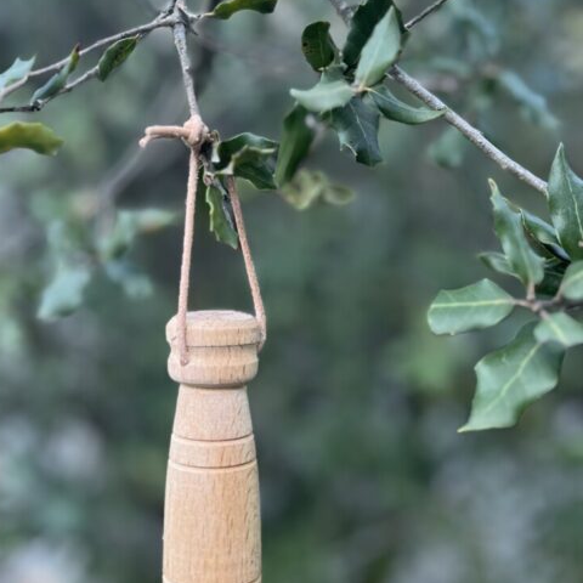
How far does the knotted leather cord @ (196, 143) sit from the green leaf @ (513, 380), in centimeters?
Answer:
12.1 centimeters
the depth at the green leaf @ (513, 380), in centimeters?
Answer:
37.8 centimeters
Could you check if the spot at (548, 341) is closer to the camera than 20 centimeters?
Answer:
nope
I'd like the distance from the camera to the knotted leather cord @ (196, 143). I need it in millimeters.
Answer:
424 millimeters
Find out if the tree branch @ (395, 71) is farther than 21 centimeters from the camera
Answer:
yep
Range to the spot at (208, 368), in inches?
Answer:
16.9 inches
